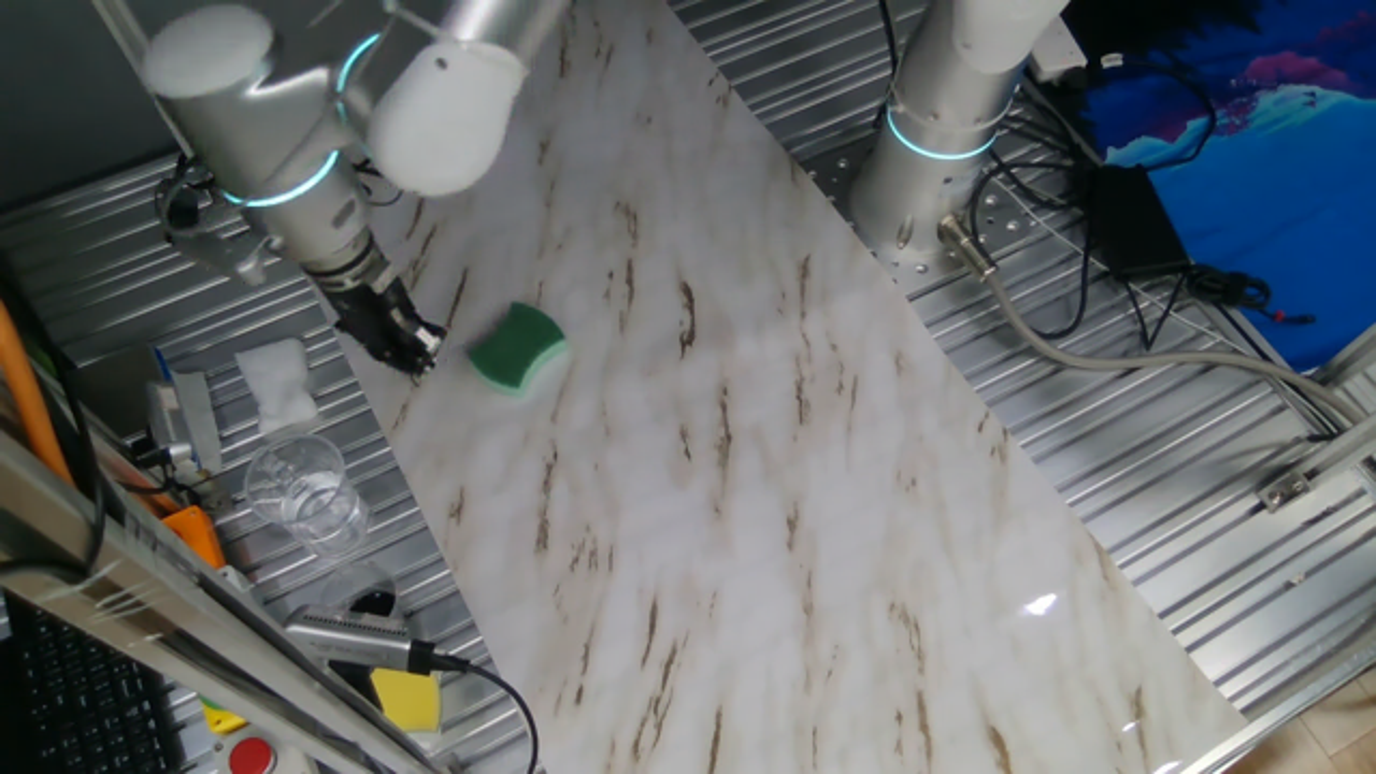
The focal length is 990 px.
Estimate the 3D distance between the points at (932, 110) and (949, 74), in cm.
5.3
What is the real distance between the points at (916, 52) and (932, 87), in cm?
3.7
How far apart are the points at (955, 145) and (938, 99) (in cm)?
6.7
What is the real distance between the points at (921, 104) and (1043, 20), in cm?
14.8
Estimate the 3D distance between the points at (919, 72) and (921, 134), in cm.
7.5
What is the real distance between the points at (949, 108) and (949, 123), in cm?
2.1
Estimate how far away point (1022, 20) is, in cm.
91.3
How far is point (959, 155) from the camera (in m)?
1.080
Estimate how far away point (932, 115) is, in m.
1.034
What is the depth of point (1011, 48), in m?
0.947
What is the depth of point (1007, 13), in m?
0.900
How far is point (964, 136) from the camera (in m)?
1.052
